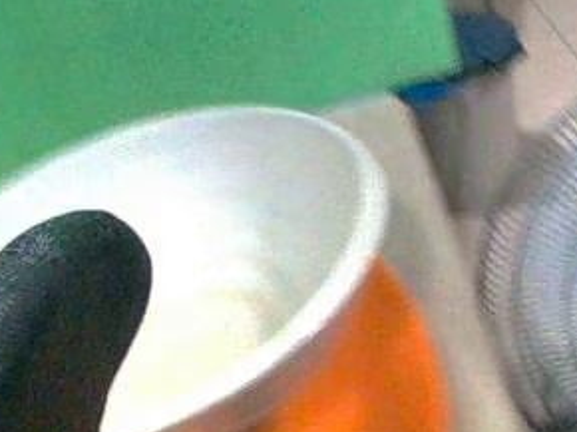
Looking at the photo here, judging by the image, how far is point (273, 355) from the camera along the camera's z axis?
0.179 metres

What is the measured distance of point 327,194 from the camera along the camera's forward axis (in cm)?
24.9

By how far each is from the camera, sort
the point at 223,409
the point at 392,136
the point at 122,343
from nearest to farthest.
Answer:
the point at 122,343
the point at 223,409
the point at 392,136

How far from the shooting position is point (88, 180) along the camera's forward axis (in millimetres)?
297

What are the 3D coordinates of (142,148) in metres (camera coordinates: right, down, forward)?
(-0.053, -0.024, 0.298)

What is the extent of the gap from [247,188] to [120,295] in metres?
0.192

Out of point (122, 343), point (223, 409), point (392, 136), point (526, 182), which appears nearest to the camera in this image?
point (122, 343)

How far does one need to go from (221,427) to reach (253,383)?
0.016 m

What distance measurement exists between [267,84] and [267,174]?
0.470 ft

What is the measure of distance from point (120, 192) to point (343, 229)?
102mm

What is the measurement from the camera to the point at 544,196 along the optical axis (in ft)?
2.369

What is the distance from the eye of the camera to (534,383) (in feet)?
2.538

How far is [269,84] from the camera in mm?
412

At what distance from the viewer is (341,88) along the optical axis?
0.415m

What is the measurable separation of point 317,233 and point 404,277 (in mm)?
53

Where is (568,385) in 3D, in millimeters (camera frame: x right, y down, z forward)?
(262, 159, 757)

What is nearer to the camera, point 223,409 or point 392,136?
point 223,409

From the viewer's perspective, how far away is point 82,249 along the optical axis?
3.38 inches

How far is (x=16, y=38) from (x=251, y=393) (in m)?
0.271

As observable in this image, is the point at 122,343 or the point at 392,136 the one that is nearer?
the point at 122,343

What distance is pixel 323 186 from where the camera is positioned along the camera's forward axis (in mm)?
253

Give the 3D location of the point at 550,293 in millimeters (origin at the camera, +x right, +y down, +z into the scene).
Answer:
(237, 71, 731)
